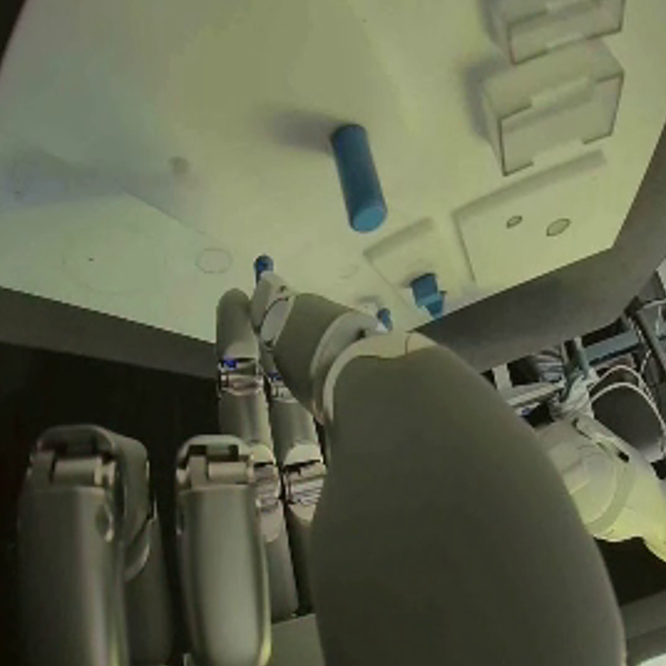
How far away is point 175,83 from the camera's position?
4.41 inches

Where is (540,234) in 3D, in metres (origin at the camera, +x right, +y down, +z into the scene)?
(0.167, -0.071, 0.242)

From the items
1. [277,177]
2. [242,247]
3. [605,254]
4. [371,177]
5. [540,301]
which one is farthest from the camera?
[540,301]

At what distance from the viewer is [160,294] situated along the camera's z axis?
0.23m

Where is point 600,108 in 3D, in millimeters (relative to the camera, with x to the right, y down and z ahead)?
(126, -96, 122)

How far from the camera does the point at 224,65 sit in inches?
4.45

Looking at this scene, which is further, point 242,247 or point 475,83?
point 242,247

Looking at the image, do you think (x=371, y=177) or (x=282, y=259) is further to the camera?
(x=282, y=259)

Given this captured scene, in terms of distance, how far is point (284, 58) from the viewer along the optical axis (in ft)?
0.38

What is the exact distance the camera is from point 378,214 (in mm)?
129

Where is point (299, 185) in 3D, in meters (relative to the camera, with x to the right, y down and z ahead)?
(-0.018, -0.063, 0.175)

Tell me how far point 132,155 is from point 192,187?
33mm

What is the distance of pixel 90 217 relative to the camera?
15.0 cm

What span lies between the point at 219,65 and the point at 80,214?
0.10 meters

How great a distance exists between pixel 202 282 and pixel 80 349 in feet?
0.45

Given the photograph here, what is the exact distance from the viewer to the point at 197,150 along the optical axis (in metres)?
0.14

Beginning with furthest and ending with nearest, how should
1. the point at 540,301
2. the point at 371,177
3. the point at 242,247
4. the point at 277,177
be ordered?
the point at 540,301, the point at 242,247, the point at 277,177, the point at 371,177

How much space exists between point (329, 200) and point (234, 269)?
0.256 feet

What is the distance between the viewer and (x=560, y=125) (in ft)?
0.45

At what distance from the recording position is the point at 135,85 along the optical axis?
0.11 metres

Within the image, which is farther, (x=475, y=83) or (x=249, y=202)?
(x=249, y=202)

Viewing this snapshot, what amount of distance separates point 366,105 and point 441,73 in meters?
0.04

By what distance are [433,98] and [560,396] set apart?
170.4 centimetres
